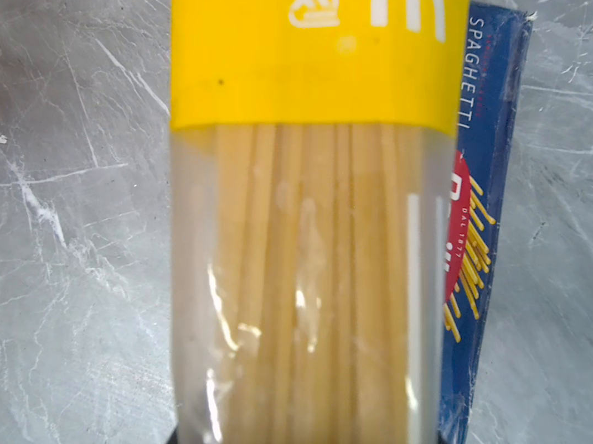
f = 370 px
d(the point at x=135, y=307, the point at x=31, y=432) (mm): 91
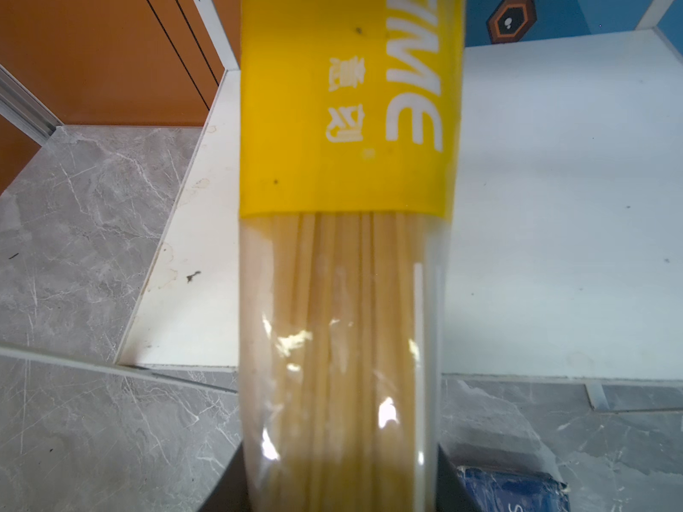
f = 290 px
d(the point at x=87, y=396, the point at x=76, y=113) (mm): 483
